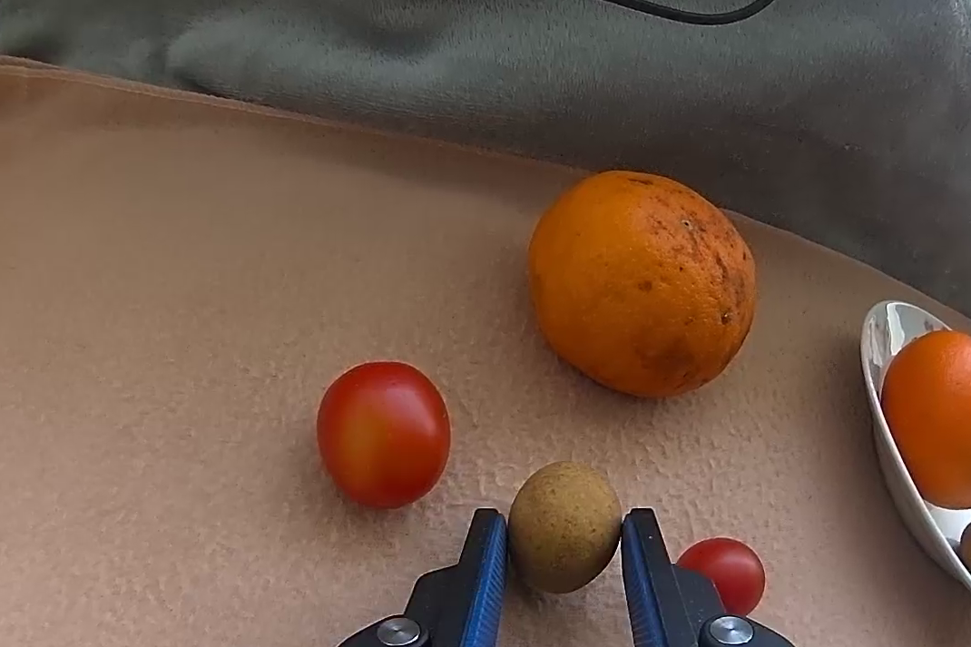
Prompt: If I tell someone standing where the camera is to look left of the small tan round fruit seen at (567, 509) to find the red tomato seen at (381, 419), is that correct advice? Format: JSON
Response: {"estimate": "yes"}

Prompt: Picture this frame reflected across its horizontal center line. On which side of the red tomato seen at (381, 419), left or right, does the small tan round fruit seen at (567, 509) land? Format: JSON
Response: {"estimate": "right"}

